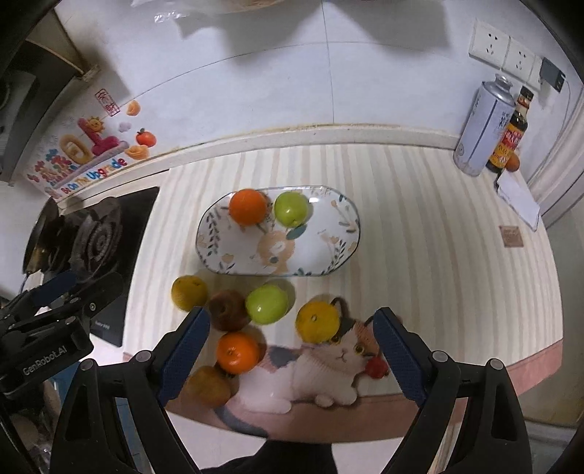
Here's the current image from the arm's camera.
Tell me the distance between the camera and the brownish fruit seen at x=209, y=387. Use a full sentence.
The brownish fruit seen at x=209, y=387 lies at roughly 251mm from the camera.
Tell me the distance between the camera and the surface at x=334, y=81. Tell me briefly.
The surface at x=334, y=81 lies at roughly 318mm from the camera.
Tell me the distance between the camera and the plate seen at x=350, y=233. Use a full sentence.
The plate seen at x=350, y=233 lies at roughly 342mm from the camera.
Tell me the distance between the camera and the green apple seen at x=291, y=208. Use a full sentence.
The green apple seen at x=291, y=208 lies at roughly 340mm from the camera.
Tell me the distance between the camera and the surface at x=134, y=282. Tell me briefly.
The surface at x=134, y=282 lies at roughly 400mm from the camera.
Tell me the distance between the camera and the cat mat seen at x=321, y=368. Use a full sentence.
The cat mat seen at x=321, y=368 lies at roughly 289mm from the camera.
Which is nearest the camera out of the surface at x=426, y=263 and the surface at x=272, y=205? Use a full sentence.
Between the surface at x=426, y=263 and the surface at x=272, y=205, the one more in the foreground is the surface at x=426, y=263.
Tell me whether the surface at x=420, y=242 is closer to the camera than the surface at x=165, y=183. Return a boolean.
true
